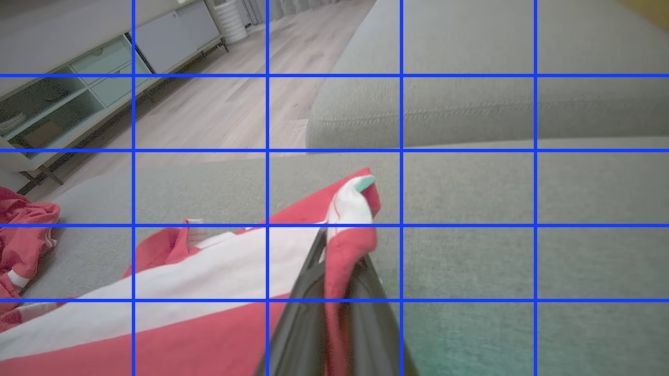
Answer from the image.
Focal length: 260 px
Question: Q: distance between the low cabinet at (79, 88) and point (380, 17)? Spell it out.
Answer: one hundred ninety centimetres

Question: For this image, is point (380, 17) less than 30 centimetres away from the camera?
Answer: no

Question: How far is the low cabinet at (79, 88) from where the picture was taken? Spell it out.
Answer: one hundred fifty centimetres

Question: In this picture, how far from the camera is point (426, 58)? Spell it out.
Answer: forty centimetres

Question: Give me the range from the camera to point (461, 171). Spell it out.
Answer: twenty-one centimetres

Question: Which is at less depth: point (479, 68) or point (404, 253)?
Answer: point (404, 253)

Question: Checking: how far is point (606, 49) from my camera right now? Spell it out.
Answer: thirty-two centimetres

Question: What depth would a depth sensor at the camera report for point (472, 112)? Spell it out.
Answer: thirty-four centimetres

